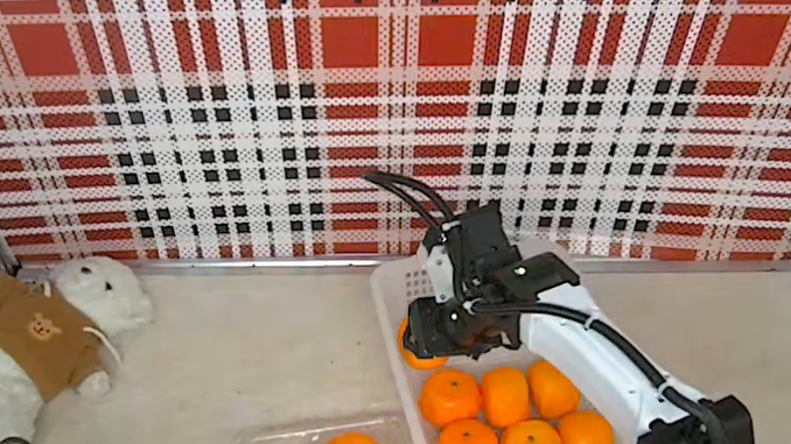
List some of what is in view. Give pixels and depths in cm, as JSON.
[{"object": "white teddy bear", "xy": [33, 339], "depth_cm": 105.2}]
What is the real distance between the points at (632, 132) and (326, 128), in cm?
40.4
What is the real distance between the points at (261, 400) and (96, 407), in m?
0.208
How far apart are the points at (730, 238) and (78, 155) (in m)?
0.924
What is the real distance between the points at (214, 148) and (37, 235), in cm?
30.5
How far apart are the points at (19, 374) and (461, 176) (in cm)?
63.3
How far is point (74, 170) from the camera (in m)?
1.151
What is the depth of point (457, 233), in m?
0.850
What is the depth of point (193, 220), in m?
1.237
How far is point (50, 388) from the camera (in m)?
1.054
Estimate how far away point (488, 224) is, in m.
0.850
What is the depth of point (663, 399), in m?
0.668
